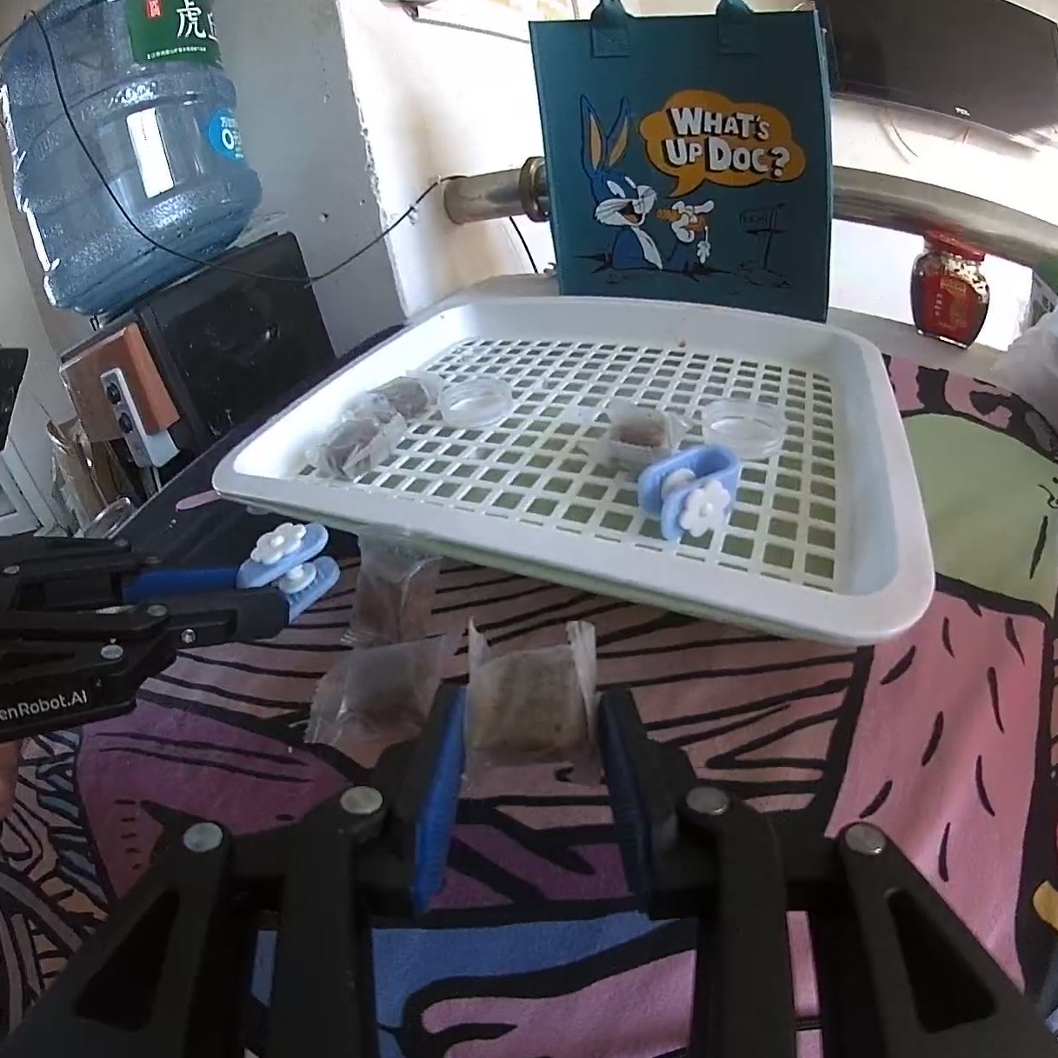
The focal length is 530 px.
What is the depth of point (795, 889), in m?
0.06
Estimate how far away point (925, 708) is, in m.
0.13
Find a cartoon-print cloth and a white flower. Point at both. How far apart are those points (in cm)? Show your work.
Cartoon-print cloth: at (514, 992), depth ≈ 9.8 cm
White flower: at (707, 502), depth ≈ 18.2 cm
Offset across the image ≈ 14.2 cm
Depth offset = 18.2 - 9.8 = 8.4 cm
Straight-line distance = sqrt(offset across the image^2 + depth offset^2) = sqrt(14.2^2 + 8.4^2) = 16.5 cm
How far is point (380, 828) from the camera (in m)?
0.07
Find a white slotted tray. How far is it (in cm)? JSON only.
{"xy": [823, 552], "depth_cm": 17.5}
